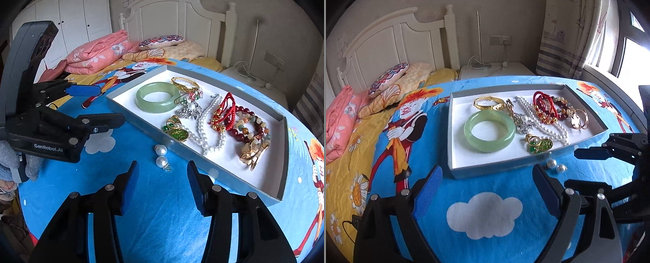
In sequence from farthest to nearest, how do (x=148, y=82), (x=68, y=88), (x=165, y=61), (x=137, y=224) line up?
(x=165, y=61) > (x=148, y=82) > (x=68, y=88) > (x=137, y=224)

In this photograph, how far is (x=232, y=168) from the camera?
13.5cm

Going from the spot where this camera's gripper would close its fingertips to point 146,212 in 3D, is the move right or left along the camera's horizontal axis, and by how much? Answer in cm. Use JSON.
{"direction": "left", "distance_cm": 1.8}

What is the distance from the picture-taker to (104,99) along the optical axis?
0.244m

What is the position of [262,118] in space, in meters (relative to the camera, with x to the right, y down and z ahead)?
(0.195, -0.030, 0.185)

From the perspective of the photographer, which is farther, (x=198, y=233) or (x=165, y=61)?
(x=165, y=61)

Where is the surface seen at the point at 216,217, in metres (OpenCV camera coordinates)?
(0.028, 0.044, 0.050)

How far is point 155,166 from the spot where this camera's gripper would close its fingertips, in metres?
0.019

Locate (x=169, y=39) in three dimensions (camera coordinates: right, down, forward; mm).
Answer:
(45, -707, 739)

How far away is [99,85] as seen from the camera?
295mm

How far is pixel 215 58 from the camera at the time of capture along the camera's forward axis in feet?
2.764

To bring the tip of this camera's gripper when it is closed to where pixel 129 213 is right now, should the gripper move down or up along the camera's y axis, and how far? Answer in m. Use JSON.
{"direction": "down", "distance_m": 0.049}

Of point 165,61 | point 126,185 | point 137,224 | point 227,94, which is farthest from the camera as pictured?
point 165,61

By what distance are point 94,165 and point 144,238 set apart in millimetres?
113

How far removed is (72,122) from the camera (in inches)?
3.20

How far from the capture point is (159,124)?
186 mm

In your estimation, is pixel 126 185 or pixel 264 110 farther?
pixel 264 110

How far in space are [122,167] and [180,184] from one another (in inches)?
2.87

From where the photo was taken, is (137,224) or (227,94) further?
(227,94)

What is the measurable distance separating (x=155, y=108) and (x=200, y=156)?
107mm

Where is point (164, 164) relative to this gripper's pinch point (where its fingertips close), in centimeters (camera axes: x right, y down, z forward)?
(0.0, -0.2, 1.1)

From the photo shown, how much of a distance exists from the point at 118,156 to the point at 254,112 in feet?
0.828

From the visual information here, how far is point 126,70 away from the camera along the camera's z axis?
13.37 inches

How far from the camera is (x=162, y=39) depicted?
2.409 feet

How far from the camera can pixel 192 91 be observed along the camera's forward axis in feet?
0.691

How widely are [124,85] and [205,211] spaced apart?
22.7cm

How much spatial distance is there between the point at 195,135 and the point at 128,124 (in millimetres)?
103
